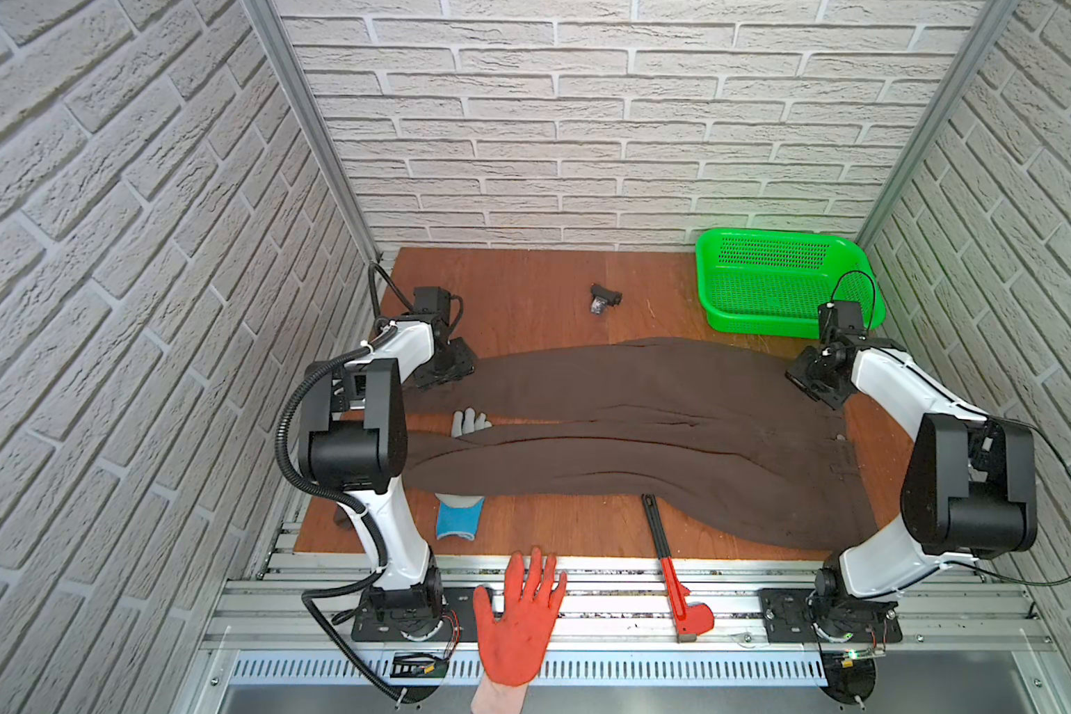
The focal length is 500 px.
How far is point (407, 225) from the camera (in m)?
1.22
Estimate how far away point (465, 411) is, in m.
0.95
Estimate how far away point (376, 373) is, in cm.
53.2
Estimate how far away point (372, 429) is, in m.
0.52
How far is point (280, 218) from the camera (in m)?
0.90
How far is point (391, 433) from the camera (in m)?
0.52
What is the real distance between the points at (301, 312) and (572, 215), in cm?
60.4
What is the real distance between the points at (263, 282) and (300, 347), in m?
0.17
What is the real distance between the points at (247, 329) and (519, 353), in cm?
47.4
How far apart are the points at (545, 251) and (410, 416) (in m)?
0.52
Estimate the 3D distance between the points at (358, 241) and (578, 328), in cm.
57.0
